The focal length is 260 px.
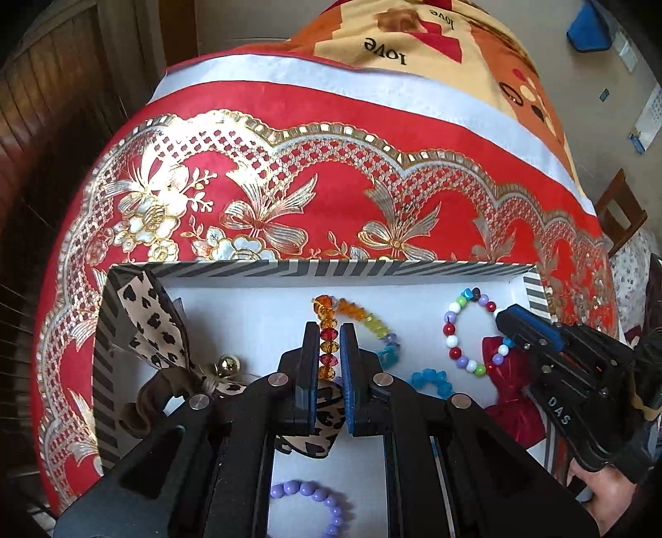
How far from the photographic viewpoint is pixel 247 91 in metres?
0.180

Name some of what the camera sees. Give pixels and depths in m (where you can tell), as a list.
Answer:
- purple bracelet [315, 503]
- striped box [290, 269]: 0.142 m
- faceted rainbow bracelet [329, 347]
- multicolor bead bracelet [455, 331]
- leopard-print bow [153, 323]: 0.110 m

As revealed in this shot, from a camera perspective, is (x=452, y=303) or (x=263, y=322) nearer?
(x=263, y=322)

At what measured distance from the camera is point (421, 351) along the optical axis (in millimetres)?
163

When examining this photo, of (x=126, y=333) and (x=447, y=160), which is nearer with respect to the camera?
(x=126, y=333)

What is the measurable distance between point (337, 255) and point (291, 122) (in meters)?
0.119

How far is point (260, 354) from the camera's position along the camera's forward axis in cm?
14.5

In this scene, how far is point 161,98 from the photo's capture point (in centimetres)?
18.1

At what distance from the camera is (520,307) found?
15.7 centimetres

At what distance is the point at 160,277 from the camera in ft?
0.435

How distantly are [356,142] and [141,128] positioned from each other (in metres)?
0.213

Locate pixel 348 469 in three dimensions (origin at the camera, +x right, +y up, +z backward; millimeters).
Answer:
(13, -124, -125)

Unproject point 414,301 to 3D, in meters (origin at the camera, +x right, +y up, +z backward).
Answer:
(0.062, -0.022, -0.175)

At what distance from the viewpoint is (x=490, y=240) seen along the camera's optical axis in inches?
8.35

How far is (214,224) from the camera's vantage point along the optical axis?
17.7 centimetres

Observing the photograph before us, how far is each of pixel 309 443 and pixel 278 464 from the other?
39 mm

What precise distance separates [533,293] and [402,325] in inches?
5.27
